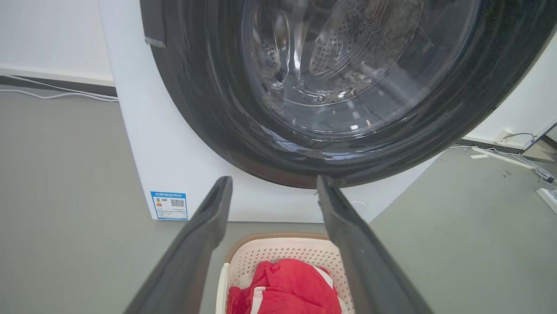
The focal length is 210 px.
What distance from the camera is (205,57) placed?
0.781 feet

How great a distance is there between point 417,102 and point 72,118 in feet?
3.296

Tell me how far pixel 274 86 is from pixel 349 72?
11.8cm

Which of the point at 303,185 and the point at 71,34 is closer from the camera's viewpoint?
the point at 303,185

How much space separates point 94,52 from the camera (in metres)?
0.764

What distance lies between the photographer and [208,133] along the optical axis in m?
0.300

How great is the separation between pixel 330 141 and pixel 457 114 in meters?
0.201

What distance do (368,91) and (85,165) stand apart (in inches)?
29.47

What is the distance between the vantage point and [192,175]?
0.391m

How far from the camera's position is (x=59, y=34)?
707 mm

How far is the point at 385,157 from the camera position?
364 mm

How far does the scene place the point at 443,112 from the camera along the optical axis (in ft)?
1.064

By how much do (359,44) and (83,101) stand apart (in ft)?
3.204

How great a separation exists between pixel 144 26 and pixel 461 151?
1.213m

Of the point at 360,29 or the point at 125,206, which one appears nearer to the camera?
the point at 360,29

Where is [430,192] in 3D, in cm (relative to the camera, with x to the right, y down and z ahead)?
(52.6, 13.8, 69.7)

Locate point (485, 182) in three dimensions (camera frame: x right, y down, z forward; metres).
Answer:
(0.836, 0.125, 0.792)

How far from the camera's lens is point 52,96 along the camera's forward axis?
0.755 m

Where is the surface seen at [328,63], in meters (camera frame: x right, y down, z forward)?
(0.078, -0.130, 0.306)

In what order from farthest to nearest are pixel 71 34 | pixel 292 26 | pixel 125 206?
pixel 71 34 → pixel 125 206 → pixel 292 26

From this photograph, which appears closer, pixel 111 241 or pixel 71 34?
pixel 111 241

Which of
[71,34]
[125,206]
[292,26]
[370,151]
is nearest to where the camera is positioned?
[292,26]

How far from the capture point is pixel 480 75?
282mm
